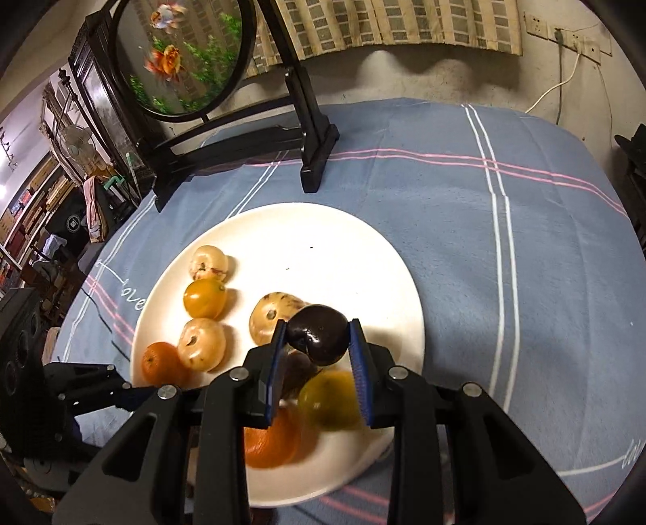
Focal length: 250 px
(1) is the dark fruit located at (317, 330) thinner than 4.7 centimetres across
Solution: Yes.
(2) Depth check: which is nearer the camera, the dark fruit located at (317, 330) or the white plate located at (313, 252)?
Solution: the dark fruit
